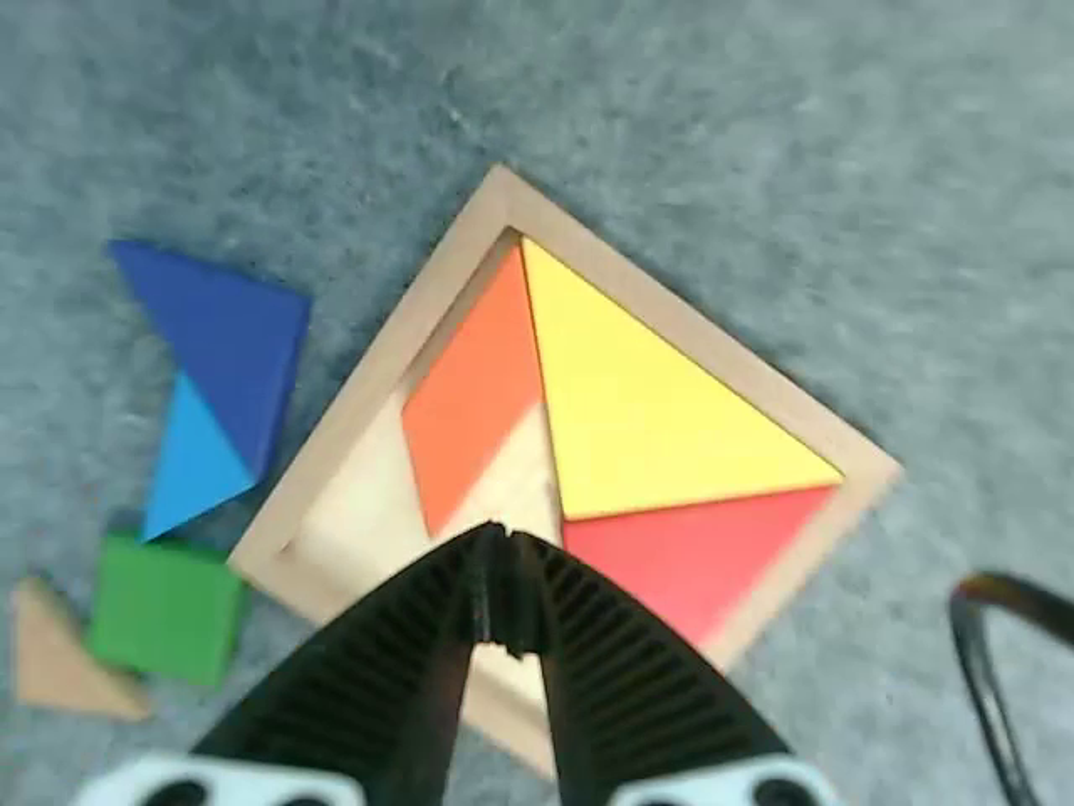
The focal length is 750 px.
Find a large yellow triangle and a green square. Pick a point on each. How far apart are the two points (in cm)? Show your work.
Large yellow triangle: at (646, 412), depth ≈ 18.1 cm
Green square: at (165, 610), depth ≈ 19.8 cm
Gap across the image ≈ 13.4 cm
Depth gap = 19.8 - 18.1 = 1.7 cm
Straight-line distance = sqrt(gap across the image^2 + depth gap^2) = sqrt(13.4^2 + 1.7^2) = 13.5 cm
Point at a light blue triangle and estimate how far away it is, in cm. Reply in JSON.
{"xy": [193, 455], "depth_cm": 18.9}
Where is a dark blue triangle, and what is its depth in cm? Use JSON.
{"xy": [220, 328], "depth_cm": 18.1}
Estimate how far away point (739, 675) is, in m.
0.21
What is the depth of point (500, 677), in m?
0.20
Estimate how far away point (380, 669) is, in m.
0.09
